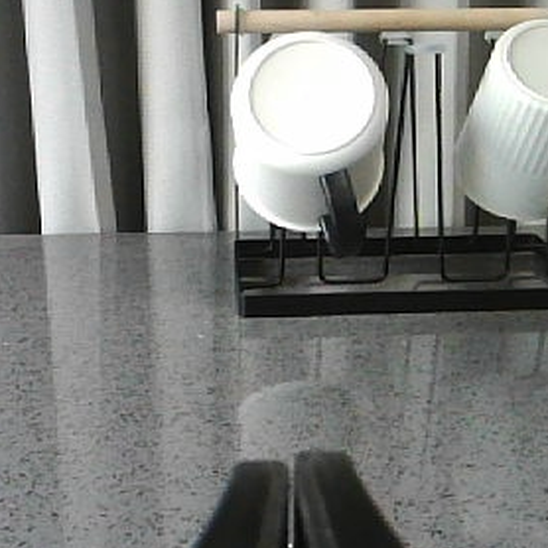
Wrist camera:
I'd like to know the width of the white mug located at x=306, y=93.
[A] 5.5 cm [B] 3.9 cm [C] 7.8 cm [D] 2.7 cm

[C]

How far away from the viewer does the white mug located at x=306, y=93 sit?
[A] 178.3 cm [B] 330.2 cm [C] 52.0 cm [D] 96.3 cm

[C]

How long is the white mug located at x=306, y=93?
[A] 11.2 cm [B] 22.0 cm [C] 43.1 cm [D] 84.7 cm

[A]

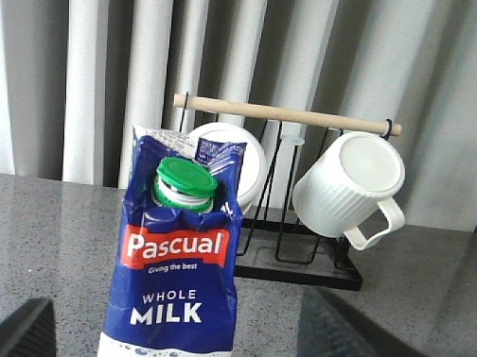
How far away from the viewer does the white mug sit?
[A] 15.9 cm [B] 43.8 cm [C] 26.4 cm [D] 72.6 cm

[B]

